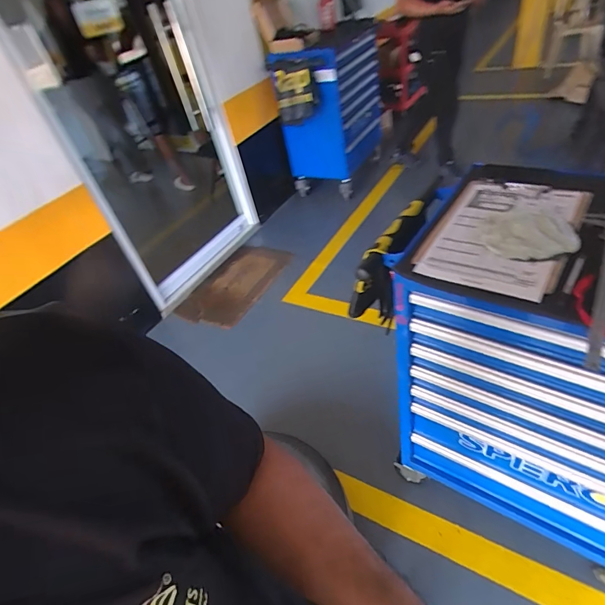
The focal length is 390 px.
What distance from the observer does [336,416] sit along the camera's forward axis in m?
2.049

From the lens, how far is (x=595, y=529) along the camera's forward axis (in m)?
0.915

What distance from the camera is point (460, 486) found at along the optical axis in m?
1.146

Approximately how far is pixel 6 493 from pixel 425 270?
694 mm

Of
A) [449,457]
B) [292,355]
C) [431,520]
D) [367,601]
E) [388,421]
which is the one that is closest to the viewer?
[367,601]

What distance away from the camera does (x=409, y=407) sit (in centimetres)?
101.9

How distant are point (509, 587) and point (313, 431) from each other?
1.143 metres

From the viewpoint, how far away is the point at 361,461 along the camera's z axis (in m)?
1.990

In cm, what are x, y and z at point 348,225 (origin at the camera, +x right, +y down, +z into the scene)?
(32.7, -53.3, 275.4)

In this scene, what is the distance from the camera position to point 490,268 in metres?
0.697

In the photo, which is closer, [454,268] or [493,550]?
[454,268]

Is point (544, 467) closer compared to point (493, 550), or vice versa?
point (544, 467)

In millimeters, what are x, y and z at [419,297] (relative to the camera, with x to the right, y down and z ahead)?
(227, -10, 753)

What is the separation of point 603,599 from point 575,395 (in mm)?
791

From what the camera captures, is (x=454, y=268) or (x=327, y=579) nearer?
(x=327, y=579)

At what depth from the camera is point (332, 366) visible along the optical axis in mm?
2069

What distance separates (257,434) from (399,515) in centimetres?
113.1

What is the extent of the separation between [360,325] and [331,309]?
20.2 cm

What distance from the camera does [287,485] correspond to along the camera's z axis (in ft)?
1.137

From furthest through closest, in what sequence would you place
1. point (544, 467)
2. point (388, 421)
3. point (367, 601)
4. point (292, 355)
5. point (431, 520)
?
point (292, 355) → point (388, 421) → point (431, 520) → point (544, 467) → point (367, 601)

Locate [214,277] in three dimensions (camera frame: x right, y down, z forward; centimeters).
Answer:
(-56.6, -16.1, 258.5)

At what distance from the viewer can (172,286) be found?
2.451 meters

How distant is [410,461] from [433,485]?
0.187 m
